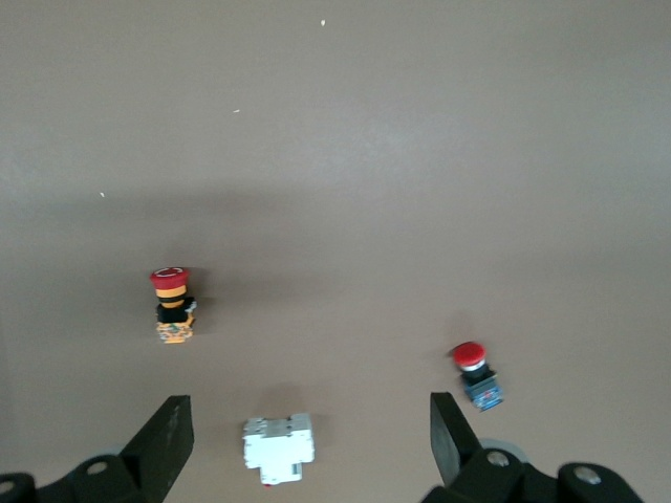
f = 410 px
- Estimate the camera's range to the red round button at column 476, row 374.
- Relative to the camera, the red round button at column 476, row 374 sits at a depth of 48.2 centimeters.
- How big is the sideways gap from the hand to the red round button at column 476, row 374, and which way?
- The side offset from the fingertips to the red round button at column 476, row 374 works out to 17.9 centimeters right.
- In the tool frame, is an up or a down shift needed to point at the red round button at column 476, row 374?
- To aim directly at the red round button at column 476, row 374, the end effector must shift, in its own frame, down.
